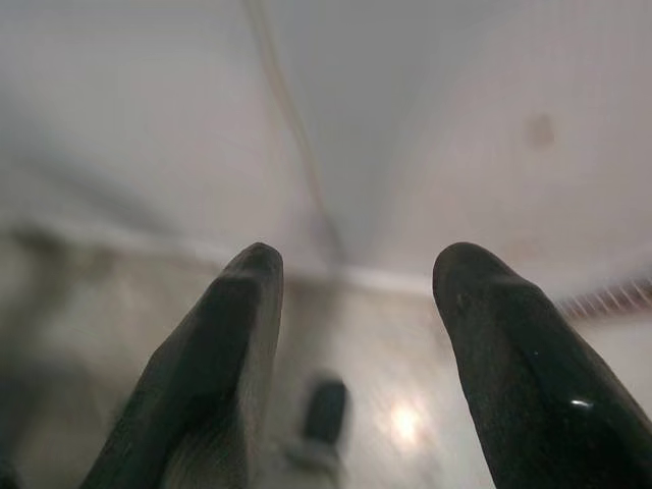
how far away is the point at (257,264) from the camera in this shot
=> About 3.3 in
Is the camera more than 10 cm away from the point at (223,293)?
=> No
